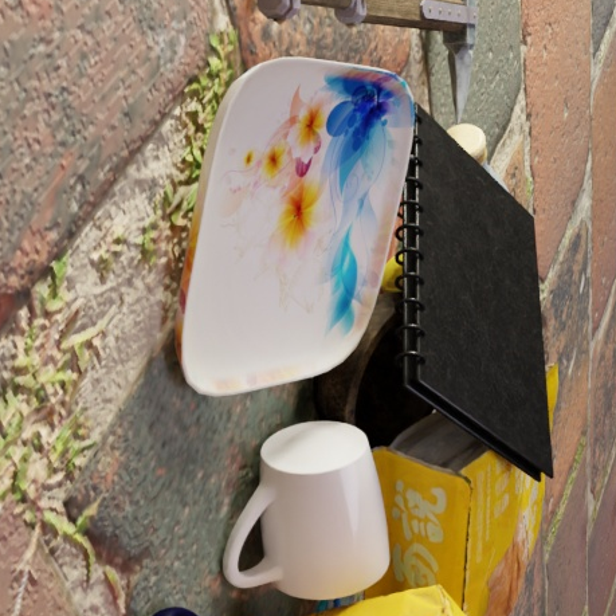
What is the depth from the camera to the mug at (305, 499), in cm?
77.4
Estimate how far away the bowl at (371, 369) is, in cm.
84.6
